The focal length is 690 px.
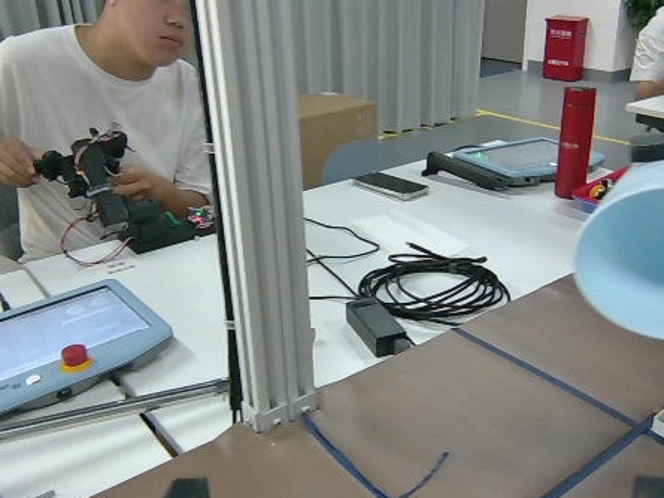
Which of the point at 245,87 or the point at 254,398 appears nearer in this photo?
the point at 245,87

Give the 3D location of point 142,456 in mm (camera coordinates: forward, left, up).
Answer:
(736, 197, -217)

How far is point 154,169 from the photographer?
1.30 m

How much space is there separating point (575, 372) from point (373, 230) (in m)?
0.61

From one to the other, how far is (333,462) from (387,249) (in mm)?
631

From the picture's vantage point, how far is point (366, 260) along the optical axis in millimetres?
1171

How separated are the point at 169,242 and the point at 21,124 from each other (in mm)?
306

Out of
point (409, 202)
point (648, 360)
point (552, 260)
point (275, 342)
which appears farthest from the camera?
point (409, 202)

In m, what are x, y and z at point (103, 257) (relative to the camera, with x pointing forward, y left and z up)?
(1.210, 0.389, -0.014)

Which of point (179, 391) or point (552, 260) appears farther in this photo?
point (552, 260)

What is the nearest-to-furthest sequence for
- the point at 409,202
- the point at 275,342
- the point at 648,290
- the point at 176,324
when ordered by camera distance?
the point at 648,290 < the point at 275,342 < the point at 176,324 < the point at 409,202

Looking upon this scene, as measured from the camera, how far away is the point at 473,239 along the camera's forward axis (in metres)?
1.25

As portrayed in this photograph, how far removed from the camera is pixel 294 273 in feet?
1.93

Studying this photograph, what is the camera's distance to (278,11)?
50.3cm

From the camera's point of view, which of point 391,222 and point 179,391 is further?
point 391,222

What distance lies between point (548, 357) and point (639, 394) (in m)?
0.10

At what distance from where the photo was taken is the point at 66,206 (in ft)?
4.09

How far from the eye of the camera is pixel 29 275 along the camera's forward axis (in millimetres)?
1154

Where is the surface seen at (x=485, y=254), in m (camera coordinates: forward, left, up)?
(1.186, -0.266, -0.009)

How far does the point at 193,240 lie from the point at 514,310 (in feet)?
2.10

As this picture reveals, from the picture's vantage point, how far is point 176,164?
1.33 meters

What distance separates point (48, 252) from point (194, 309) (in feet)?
1.33

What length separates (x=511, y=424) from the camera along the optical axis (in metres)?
0.65
